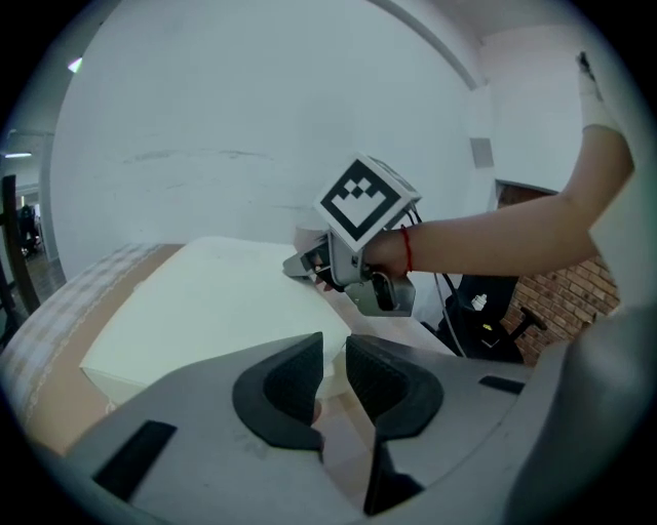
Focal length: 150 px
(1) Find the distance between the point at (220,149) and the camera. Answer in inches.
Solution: around 13.3 in
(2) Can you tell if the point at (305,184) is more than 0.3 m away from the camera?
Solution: yes
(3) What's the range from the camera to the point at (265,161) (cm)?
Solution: around 40.3 cm
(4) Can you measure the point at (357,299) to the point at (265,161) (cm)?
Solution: around 47.4 cm
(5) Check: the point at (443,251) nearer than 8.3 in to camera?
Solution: yes
